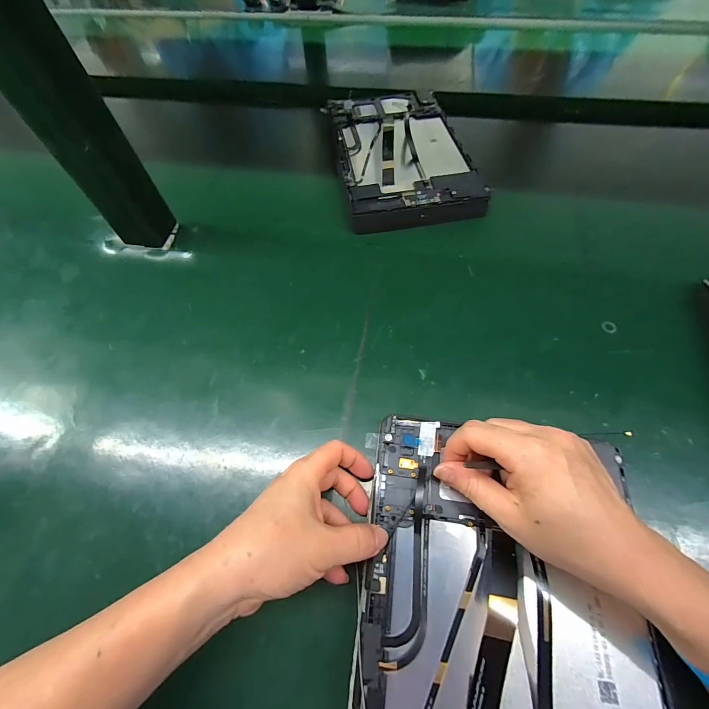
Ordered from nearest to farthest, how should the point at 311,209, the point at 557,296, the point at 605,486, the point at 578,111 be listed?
the point at 605,486 → the point at 557,296 → the point at 311,209 → the point at 578,111

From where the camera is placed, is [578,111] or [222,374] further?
[578,111]

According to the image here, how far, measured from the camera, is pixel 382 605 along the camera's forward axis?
0.174m

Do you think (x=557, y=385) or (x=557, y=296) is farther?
(x=557, y=296)

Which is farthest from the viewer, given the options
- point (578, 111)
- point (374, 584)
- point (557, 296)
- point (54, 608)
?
point (578, 111)

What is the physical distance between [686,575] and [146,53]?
61.49 inches

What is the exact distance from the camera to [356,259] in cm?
32.4

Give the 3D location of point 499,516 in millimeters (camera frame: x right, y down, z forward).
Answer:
(76, 85, 167)

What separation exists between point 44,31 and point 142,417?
26.5cm

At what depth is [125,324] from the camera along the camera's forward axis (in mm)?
299

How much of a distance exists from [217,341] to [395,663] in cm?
25.2

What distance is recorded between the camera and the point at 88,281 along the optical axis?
32.4 cm

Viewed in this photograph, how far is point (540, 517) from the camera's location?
150mm

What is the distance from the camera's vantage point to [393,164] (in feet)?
1.212

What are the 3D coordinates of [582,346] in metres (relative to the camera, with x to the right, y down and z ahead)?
(0.192, -0.007, 0.267)

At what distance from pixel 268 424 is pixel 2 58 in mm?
286

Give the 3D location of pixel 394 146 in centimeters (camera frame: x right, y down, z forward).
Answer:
(4.9, -25.2, 38.4)

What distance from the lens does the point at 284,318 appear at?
0.288 meters

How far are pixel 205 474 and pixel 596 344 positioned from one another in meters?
0.329

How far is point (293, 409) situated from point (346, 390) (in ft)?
0.147

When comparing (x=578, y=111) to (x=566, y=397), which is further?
(x=578, y=111)

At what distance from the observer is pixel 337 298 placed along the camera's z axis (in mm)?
298

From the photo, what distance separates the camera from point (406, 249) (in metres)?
0.326
